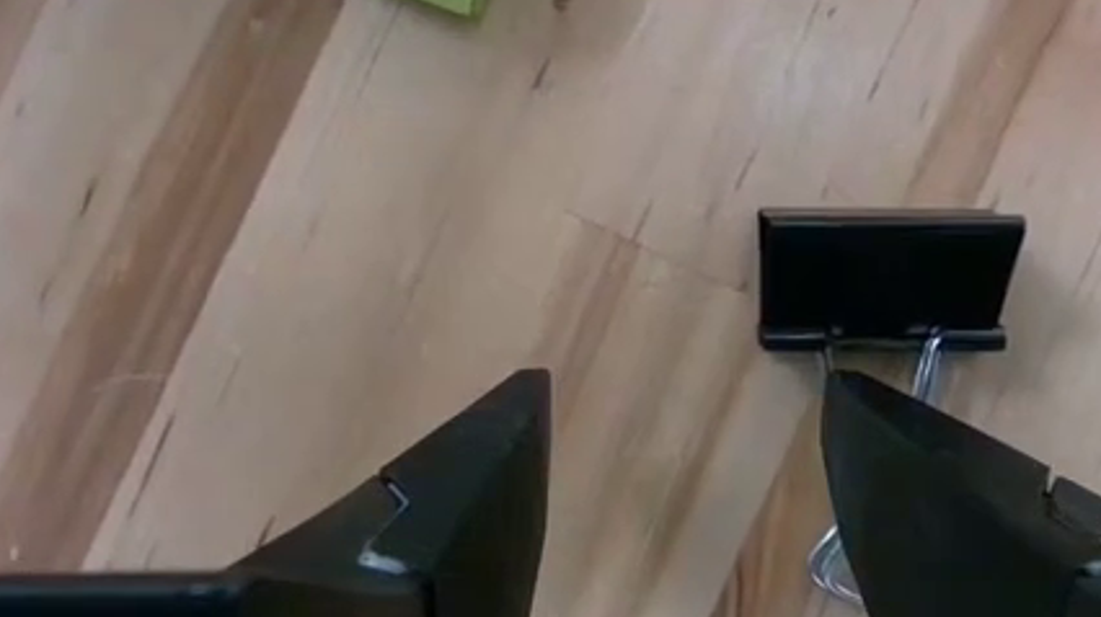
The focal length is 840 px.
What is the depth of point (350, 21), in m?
0.126
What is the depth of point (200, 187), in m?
0.126
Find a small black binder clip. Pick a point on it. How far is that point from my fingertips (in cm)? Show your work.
Where the fingertips would meet: pixel (703, 414), depth ≈ 11.0 cm
Small black binder clip: pixel (892, 280), depth ≈ 11.1 cm
Ahead = object depth - fingertip depth = 11.1 - 11.0 = 0.1 cm
Right of the fingertips ≈ 2.5 cm
Down from the fingertips ≈ -1.7 cm
Straight-line distance = √(ahead² + right² + down²) = √(0.1² + 2.5² + (-1.7)²) = 3.0 cm
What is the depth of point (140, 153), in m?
0.127
